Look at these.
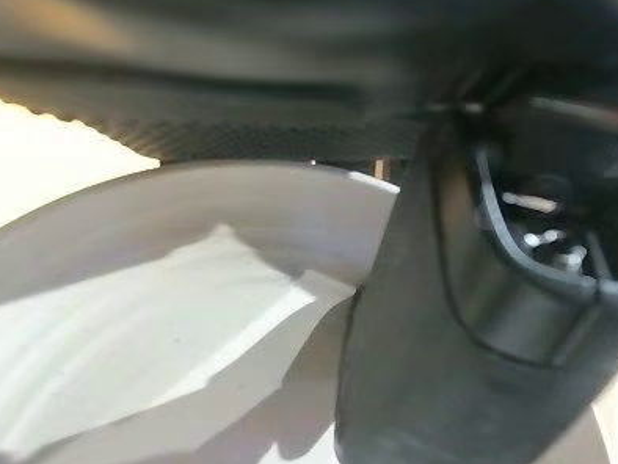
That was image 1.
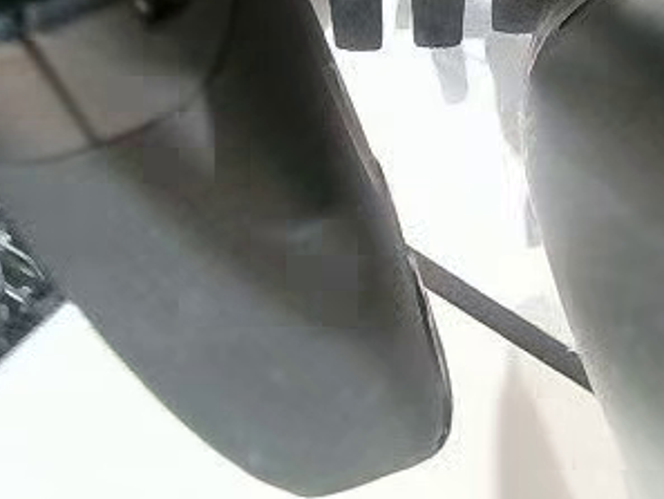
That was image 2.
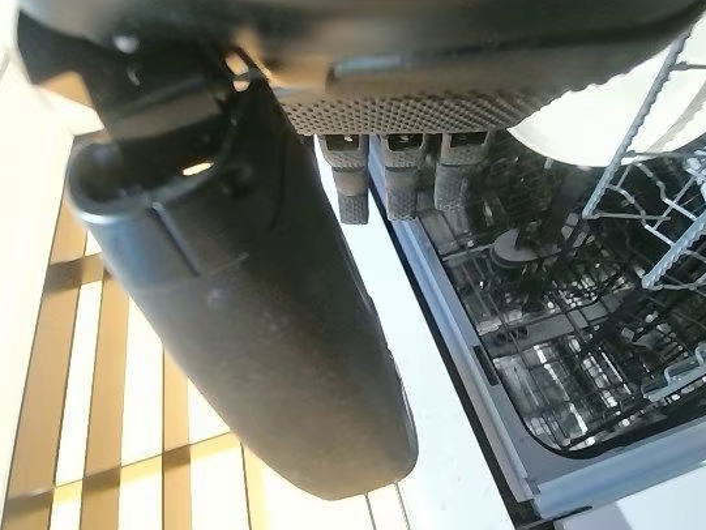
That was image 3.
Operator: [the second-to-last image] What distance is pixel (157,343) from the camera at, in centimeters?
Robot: 6.0
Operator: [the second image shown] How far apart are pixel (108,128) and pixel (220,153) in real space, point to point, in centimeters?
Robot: 0.8
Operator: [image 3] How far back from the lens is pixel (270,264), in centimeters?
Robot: 5.6
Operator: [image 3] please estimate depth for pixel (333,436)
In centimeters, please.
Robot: 7.3
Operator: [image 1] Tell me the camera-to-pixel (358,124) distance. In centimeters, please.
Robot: 6.4
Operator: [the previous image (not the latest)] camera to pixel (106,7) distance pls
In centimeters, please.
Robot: 4.2
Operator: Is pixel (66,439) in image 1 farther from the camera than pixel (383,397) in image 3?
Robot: yes
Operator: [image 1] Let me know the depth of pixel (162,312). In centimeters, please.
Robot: 10.4
